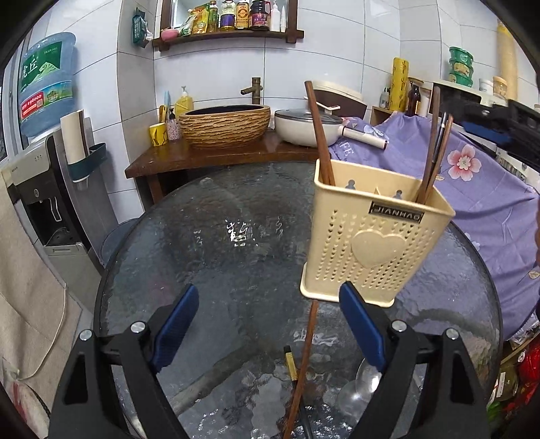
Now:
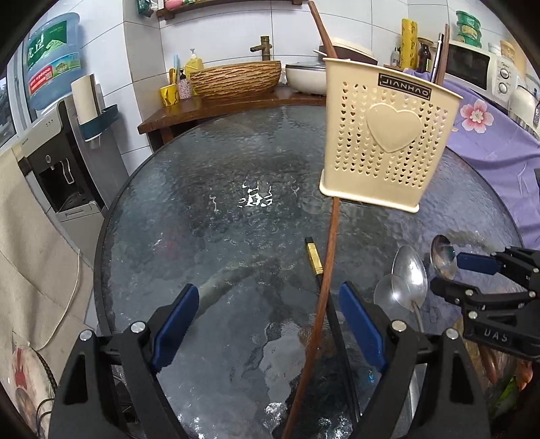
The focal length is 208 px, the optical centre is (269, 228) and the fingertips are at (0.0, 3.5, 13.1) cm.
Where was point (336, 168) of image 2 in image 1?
[317, 277]
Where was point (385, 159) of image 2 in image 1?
[364, 272]
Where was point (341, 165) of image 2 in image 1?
[322, 276]
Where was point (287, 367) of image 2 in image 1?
out of view
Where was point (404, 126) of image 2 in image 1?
[388, 247]
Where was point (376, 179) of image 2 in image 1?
[355, 285]
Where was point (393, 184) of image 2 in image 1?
[370, 288]
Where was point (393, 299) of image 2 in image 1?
[356, 398]
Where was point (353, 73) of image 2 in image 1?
[344, 201]
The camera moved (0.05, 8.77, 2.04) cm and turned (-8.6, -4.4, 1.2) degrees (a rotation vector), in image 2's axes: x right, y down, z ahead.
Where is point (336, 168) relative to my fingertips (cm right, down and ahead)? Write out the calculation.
In image 1: (317, 277)
Lens distortion: too large to triangulate
Estimated depth: about 21.6 cm
Right of the camera: about 7.5 cm
Down from the camera: about -6.7 cm
From the fingertips = (right, down, depth) - fingertips = (7.5, -6.7, 21.6) - (0.0, 3.5, 13.1) = (7.5, -10.2, 8.5) cm
Between the fingers? no
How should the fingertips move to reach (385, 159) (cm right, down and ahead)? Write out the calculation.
In image 1: (364, 272)
Lens distortion: too large to triangulate
Estimated depth: about 18.4 cm
Right of the camera: about 12.1 cm
Down from the camera: about -7.2 cm
From the fingertips = (right, down, depth) - fingertips = (12.1, -7.2, 18.4) - (0.0, 3.5, 13.1) = (12.1, -10.7, 5.3) cm
Between the fingers? no
